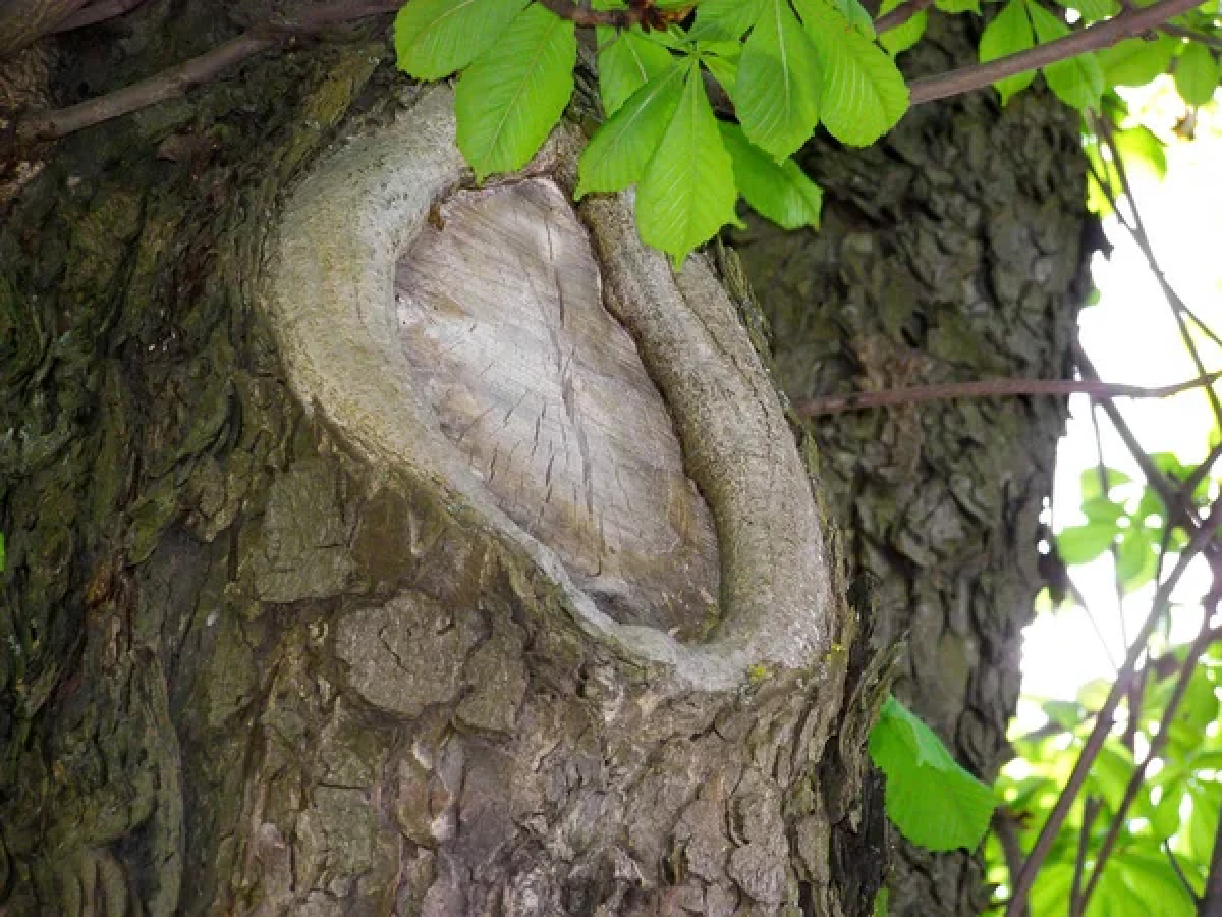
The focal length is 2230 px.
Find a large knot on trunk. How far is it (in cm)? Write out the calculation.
Location: (559, 394)
Edges: (318, 166), (827, 646)
Size in the image = √((827 - 318)² + (646 - 166)²) = 700 px
Real size ≈ 35.0 cm
Depth = focal length · real size / size in the image = 2230 · 35.0 / 700 = 111.5 cm
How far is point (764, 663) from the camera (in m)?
1.05
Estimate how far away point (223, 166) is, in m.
1.15
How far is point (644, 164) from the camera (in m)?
1.08
